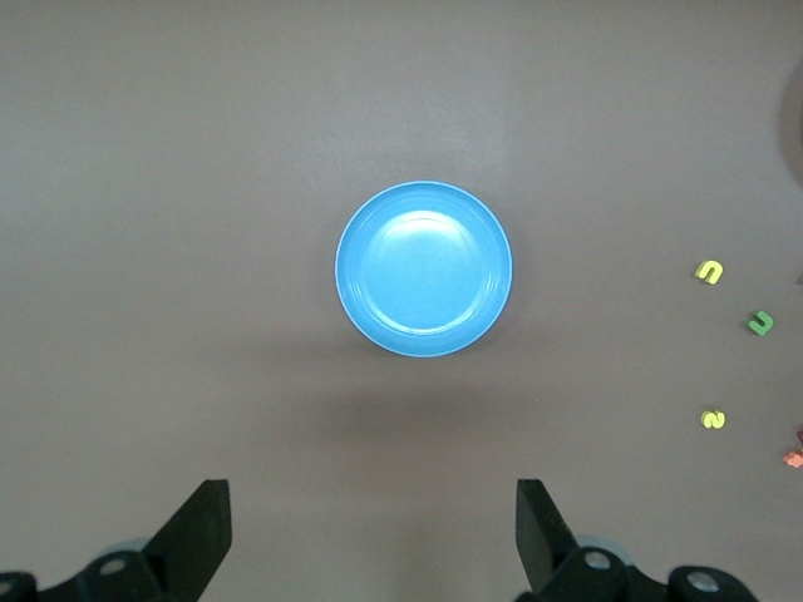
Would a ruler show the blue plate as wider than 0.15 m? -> yes
